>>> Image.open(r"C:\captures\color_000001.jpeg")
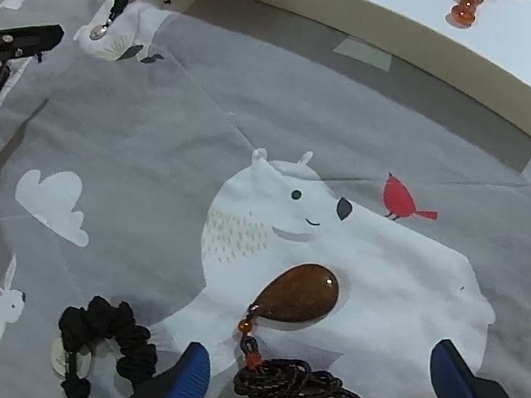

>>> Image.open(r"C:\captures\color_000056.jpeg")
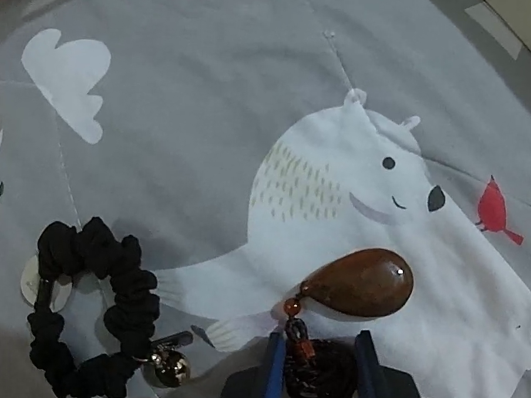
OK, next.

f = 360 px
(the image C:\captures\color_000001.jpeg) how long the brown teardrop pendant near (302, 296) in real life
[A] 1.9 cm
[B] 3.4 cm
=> B
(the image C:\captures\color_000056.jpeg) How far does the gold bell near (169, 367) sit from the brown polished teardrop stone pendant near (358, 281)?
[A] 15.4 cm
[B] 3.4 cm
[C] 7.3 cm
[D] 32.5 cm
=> C
